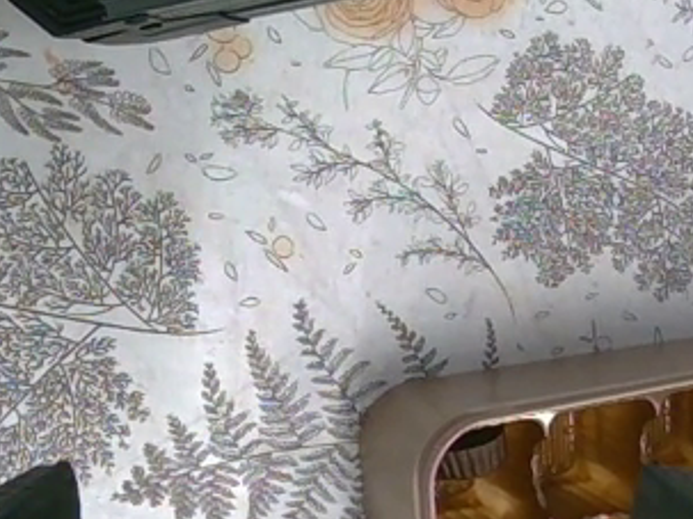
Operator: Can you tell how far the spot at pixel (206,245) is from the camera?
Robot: 0.325 m
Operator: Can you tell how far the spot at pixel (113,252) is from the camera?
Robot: 0.316 m
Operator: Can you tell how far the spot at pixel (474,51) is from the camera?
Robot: 0.352 m
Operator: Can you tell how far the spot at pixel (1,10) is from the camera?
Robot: 0.303 m
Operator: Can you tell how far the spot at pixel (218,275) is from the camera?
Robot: 0.327 m
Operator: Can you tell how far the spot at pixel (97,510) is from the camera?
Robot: 0.317 m
